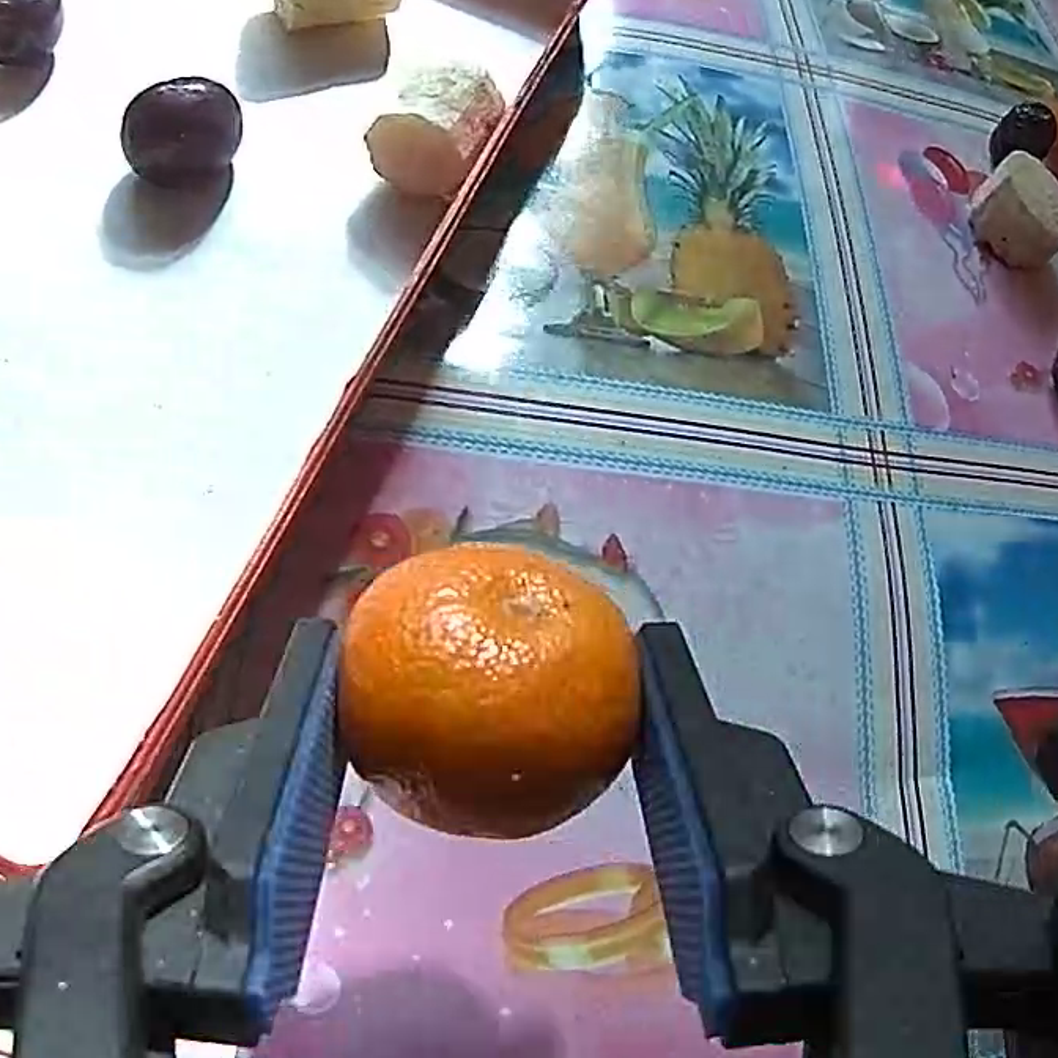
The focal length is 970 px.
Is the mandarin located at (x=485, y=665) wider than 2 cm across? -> yes
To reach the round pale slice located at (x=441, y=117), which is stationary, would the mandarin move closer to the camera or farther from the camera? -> farther
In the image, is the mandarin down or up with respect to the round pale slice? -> down
